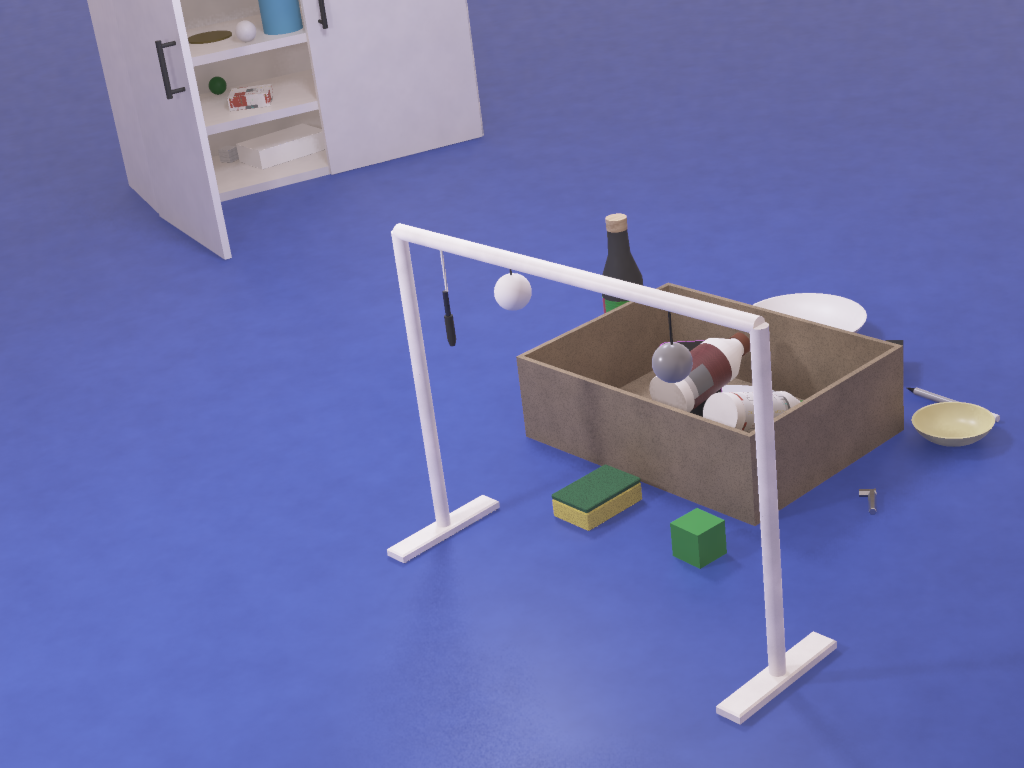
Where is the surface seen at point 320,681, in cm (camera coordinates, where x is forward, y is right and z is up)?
(171.6, -20.5, -31.9)

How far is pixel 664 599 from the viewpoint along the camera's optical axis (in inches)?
70.17

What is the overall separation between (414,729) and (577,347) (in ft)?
2.376

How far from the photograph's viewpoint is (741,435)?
73.21 inches

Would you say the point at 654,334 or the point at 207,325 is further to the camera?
the point at 207,325

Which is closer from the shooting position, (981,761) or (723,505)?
(981,761)

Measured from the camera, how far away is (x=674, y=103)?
356.2 cm

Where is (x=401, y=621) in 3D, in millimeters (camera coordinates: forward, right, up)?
(1803, -124, -267)

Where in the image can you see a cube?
(698,538)

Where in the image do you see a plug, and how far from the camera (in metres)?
[449, 320], 1.791 metres

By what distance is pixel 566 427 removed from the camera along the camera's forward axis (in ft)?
6.905

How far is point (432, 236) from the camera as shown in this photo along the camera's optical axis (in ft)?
5.755

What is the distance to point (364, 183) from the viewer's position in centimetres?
329.2

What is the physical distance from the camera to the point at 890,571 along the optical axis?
178.1cm

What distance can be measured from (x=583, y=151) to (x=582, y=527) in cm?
152.9

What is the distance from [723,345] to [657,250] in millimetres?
710

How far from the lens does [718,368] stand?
205.2 cm

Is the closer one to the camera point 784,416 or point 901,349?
point 784,416

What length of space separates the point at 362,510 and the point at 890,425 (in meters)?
0.684
